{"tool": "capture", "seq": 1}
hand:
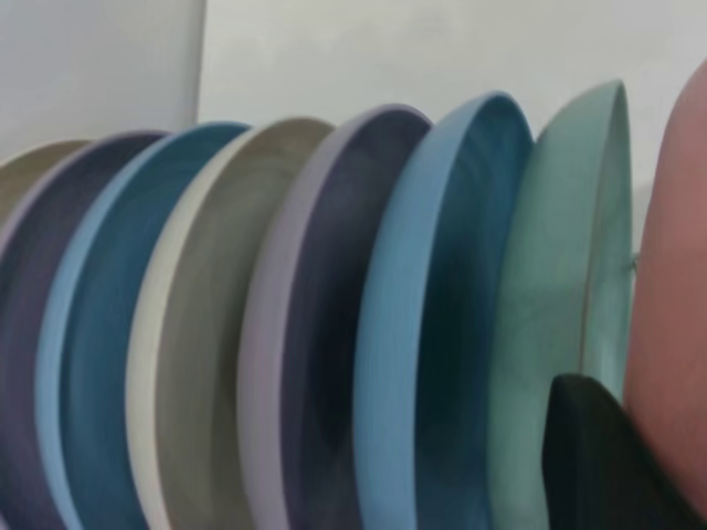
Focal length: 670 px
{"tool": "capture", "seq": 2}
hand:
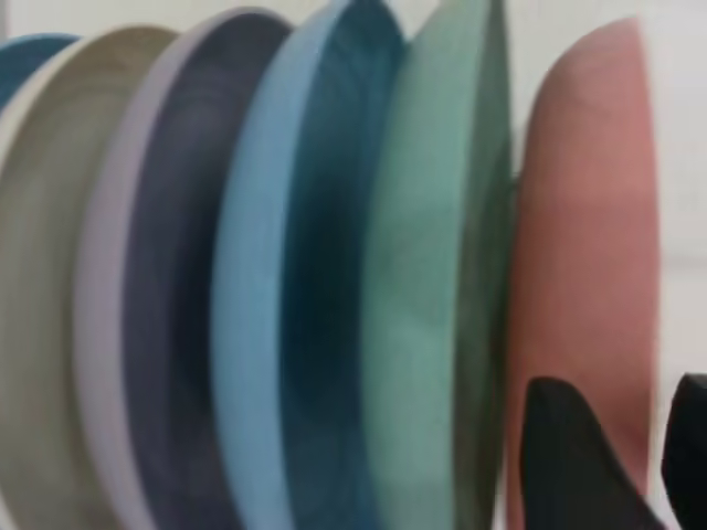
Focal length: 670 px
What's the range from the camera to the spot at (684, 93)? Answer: 22.9 centimetres
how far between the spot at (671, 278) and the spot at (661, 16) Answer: 8.8 centimetres
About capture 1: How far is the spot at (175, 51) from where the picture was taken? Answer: 49.9 centimetres
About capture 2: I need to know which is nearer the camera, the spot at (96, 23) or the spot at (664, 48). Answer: the spot at (664, 48)
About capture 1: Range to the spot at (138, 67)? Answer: 49.4 centimetres
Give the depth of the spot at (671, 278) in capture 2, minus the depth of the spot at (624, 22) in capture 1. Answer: -9.1 centimetres
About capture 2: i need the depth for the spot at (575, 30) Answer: 24.1 centimetres
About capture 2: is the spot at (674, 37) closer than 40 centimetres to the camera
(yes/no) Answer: yes
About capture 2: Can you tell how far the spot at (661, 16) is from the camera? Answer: 23.0 centimetres
